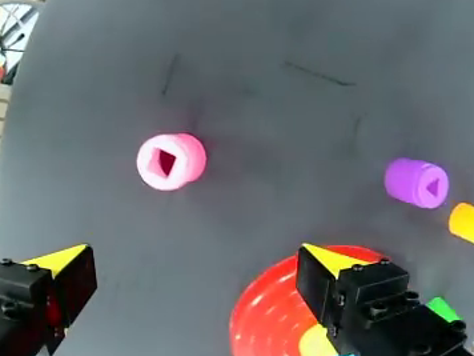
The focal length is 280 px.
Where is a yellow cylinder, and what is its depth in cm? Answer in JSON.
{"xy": [317, 350], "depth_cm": 16.8}
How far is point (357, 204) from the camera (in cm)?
20.2
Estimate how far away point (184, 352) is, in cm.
23.8
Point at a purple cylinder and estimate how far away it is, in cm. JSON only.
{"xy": [417, 183], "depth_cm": 15.6}
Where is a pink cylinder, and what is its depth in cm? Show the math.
Pixel: (172, 159)
Edge pixels: (171, 134), (171, 190)
Size in the image = 190 - 134 = 56 px
Actual size ≈ 3.6 cm
Depth = focal length · actual size / size in the image = 280 · 3.6 / 56 = 18.0 cm
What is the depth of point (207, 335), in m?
0.23
